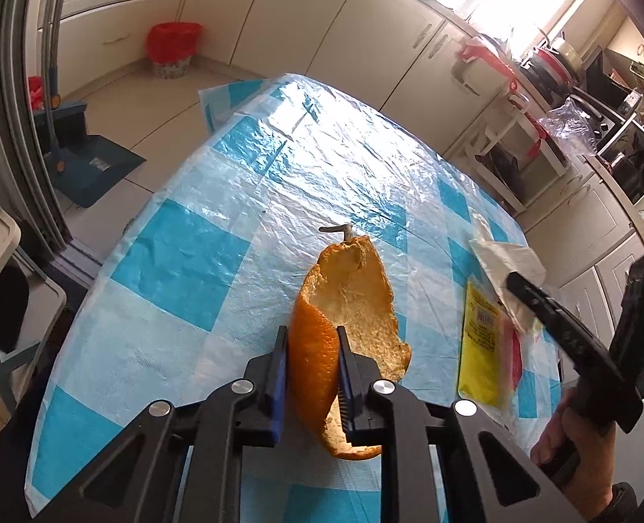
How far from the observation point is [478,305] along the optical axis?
0.220m

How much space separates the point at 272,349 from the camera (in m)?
0.120

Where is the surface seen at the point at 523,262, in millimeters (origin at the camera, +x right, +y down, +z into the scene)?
(206, 0, 222)

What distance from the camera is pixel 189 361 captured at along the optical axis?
9.9 cm

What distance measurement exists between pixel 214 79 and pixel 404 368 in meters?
1.350

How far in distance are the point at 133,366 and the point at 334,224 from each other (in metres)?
0.147

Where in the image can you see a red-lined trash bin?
(172, 48)

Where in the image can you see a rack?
(518, 125)

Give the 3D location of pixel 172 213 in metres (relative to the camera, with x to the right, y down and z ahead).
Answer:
(-0.079, -0.026, 0.129)

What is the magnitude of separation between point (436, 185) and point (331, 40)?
979 millimetres

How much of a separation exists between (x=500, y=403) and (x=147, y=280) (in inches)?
10.56

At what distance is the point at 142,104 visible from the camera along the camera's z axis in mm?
720

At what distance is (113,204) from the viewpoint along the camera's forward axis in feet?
1.700

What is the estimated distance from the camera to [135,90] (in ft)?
2.424

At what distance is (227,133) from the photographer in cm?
17.9

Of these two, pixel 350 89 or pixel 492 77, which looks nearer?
pixel 492 77

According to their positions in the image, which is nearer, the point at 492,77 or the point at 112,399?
the point at 112,399

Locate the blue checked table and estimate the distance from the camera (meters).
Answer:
(178, 253), 0.120 meters

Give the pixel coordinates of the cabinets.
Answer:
(354,32)

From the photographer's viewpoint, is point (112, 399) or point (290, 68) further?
point (290, 68)

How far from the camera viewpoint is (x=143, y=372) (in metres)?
0.087
